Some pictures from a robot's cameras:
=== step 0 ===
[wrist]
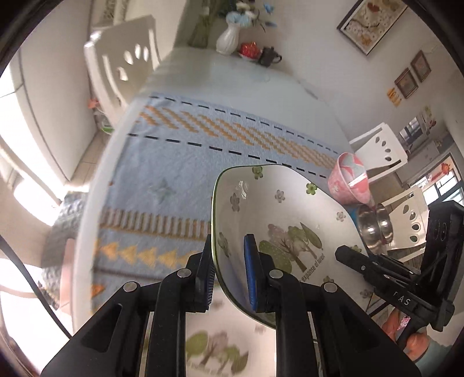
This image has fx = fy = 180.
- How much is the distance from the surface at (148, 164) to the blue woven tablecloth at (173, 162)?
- 4.3 cm
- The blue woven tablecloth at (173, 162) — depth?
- 27.9 cm
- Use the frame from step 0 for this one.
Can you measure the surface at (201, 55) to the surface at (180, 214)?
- 64.8 cm
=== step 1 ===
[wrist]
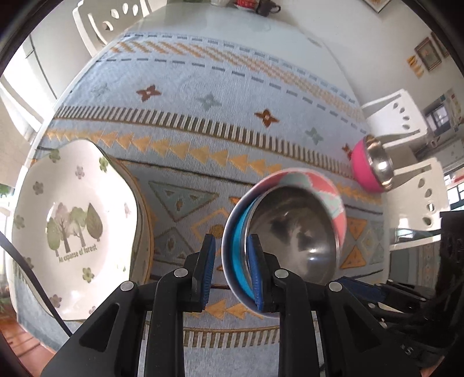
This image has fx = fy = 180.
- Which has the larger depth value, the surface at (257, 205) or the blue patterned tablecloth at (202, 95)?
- the blue patterned tablecloth at (202, 95)
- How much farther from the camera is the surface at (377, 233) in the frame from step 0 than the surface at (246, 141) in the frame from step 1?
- 6.4 cm
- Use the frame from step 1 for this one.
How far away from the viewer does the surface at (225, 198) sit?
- 21.7 cm
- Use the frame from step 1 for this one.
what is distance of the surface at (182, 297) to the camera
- 6.7 cm
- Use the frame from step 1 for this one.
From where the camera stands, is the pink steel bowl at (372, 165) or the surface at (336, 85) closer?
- the pink steel bowl at (372, 165)
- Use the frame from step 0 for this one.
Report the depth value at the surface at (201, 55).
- 54.1 cm
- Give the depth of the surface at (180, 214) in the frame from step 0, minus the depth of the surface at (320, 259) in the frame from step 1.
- 7.1 cm
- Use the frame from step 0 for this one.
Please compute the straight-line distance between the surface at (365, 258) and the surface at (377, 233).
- 28.2 cm
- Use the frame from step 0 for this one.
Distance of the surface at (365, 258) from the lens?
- 13.5 cm
